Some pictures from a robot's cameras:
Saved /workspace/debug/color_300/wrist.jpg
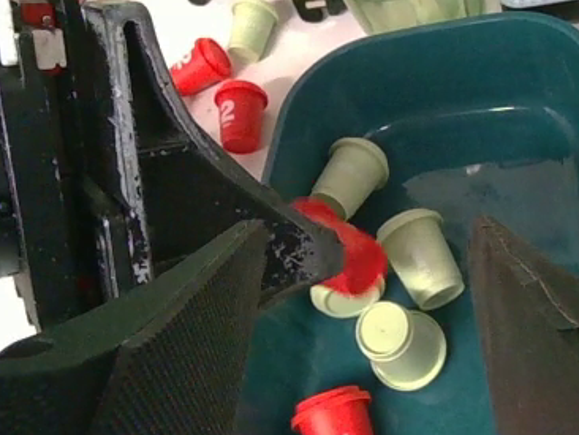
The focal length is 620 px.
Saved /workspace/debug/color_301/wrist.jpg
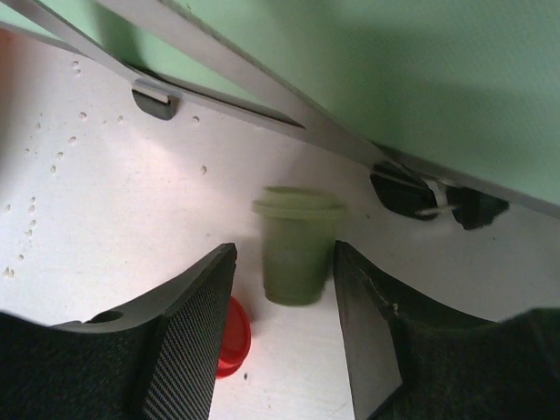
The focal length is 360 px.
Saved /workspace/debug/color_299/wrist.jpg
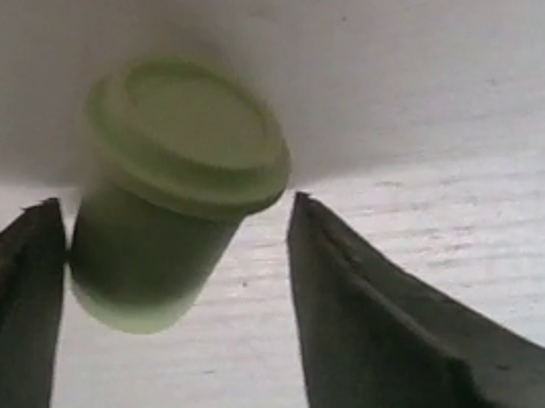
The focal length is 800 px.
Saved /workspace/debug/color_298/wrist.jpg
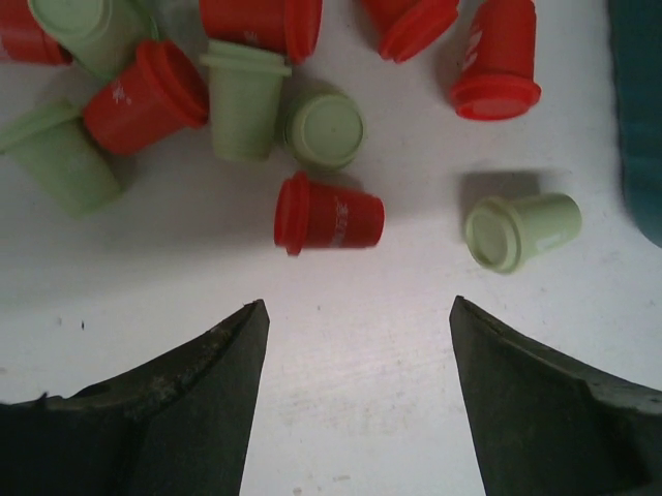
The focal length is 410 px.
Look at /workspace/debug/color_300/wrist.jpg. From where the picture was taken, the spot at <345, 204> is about 13 in away.
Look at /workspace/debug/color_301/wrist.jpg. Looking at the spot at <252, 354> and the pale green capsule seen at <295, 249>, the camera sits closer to the pale green capsule seen at <295, 249>.
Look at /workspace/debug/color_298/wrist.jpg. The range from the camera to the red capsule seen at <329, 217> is 7 in.
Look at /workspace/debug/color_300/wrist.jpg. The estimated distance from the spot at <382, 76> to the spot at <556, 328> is 11 in.
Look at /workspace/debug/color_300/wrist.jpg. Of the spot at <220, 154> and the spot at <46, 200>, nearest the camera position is the spot at <46, 200>.
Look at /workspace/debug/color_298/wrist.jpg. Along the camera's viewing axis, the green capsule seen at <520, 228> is 7 in out.
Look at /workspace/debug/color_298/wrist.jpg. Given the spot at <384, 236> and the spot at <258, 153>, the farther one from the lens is the spot at <384, 236>.
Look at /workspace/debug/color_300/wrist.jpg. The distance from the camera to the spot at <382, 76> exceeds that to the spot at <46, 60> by 8 in.
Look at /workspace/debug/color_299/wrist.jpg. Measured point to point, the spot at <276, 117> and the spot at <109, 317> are 2 in apart.
